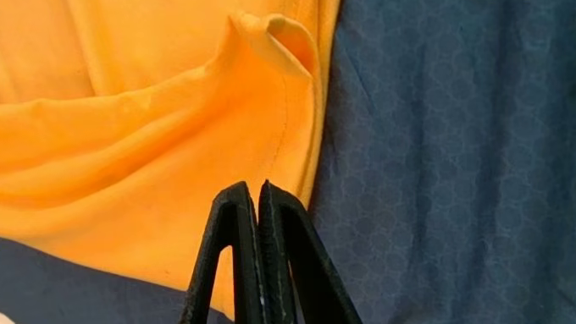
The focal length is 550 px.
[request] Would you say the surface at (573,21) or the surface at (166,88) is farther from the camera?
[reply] surface at (166,88)
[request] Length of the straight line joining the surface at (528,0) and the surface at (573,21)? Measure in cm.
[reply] 1.3
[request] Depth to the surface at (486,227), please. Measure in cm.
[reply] 19.1
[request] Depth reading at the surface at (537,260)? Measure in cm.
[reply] 18.3
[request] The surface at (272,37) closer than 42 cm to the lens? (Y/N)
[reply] Y
